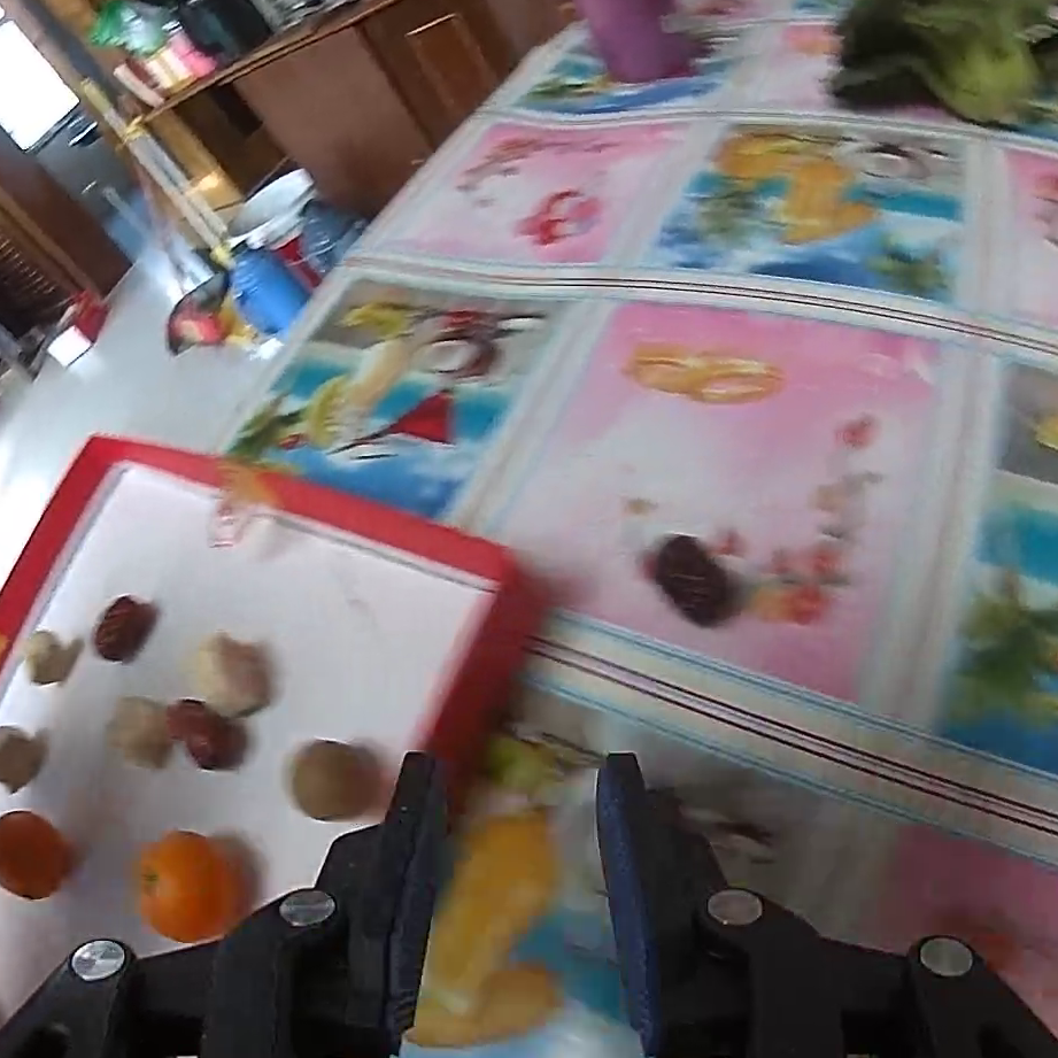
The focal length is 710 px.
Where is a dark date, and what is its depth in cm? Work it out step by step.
Position in the image: (689, 574)
Opposite edges: (659, 546), (730, 617)
Span in pixels = √((730 − 659)² + (617 − 546)²) = 100 px
True span ≈ 2.7 cm
Depth = focal length × true span / span in pixels = 710 × 2.7 / 100 = 19.2 cm
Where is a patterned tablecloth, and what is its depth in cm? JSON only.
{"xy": [770, 515], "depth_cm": 19.3}
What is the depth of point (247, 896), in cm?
18.3
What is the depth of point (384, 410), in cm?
27.6
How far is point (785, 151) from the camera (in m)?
0.268
